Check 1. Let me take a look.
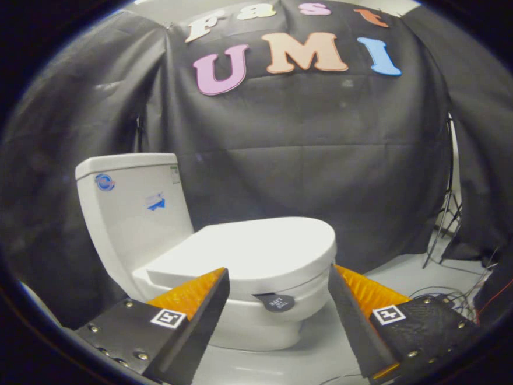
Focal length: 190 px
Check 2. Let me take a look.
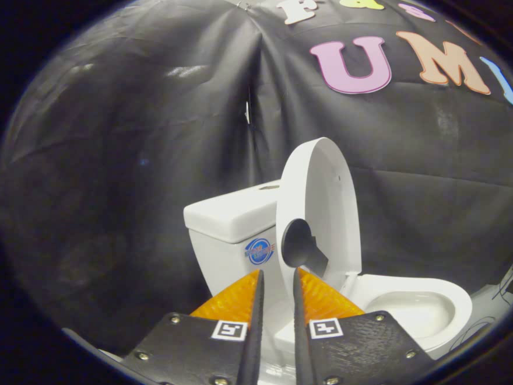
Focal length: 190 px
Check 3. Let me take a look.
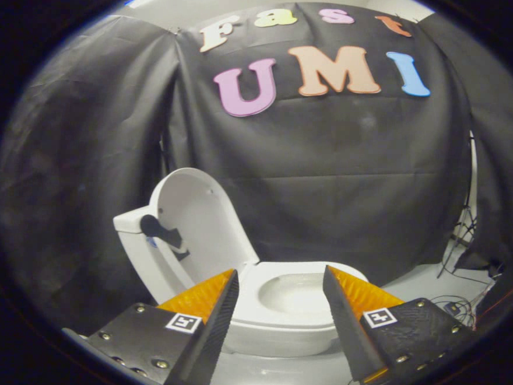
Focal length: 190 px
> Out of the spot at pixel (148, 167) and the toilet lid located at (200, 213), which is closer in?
The toilet lid located at (200, 213).
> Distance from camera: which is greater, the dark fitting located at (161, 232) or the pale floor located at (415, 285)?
The pale floor.
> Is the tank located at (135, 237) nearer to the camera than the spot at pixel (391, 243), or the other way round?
The tank located at (135, 237).
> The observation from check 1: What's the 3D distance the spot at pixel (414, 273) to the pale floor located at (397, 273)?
Roughly 10.0cm.
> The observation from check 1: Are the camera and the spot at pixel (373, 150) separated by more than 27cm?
Yes.
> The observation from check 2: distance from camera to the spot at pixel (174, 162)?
Roughly 50.1cm.
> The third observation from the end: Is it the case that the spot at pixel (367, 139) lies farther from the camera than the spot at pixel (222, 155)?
No.
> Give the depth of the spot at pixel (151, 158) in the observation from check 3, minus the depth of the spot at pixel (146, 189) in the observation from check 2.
30.7cm.
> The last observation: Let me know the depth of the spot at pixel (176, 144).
Roughly 86.0cm.
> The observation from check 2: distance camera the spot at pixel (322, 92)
Roughly 66.4cm.
